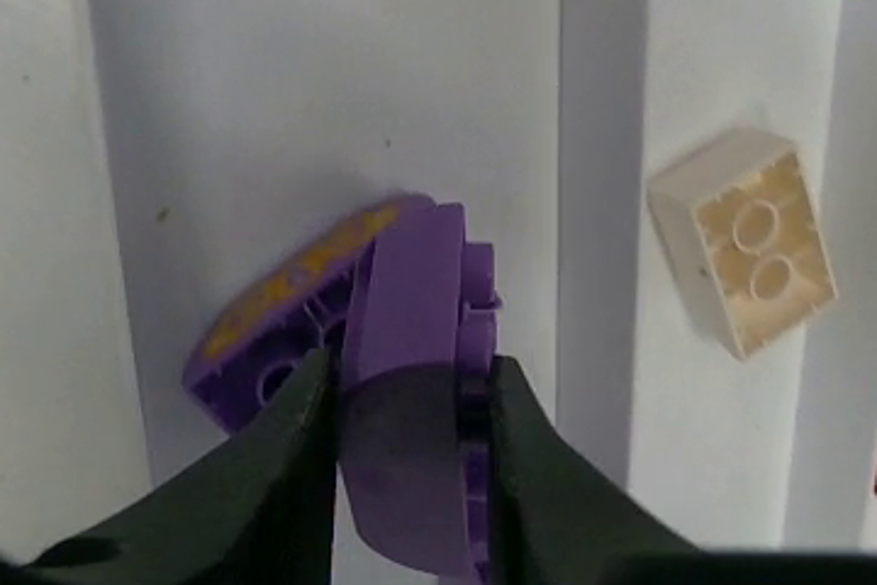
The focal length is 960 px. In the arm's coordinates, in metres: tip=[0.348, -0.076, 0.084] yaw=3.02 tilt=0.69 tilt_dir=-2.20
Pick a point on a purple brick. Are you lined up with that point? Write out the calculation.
Purple brick: at (410, 305)
Going straight down, the gripper lands at: (416, 370)
Error right in the picture ~ -0.001 m
Error up in the picture ~ 0.011 m
Picture right, in the arm's axes = (cos(yaw), sin(yaw)) = (cos(3.02), sin(3.02)) = (-0.993, 0.121)
Picture up, in the arm's axes = (-sin(yaw), cos(yaw)) = (-0.121, -0.993)
Move = error right * picture right + error up * picture up = -0.001 * (-0.993, 0.121) + 0.011 * (-0.121, -0.993) = (0.000, -0.011) m
New position = tip + move = (0.348, -0.076) + (0.000, -0.011) = (0.348, -0.087) m
Distance to move = sqrt(0.000**2 + (-0.011)**2) = 0.011 m
Lined up (within 0.02 m)? 0.011 < 0.02, so yes
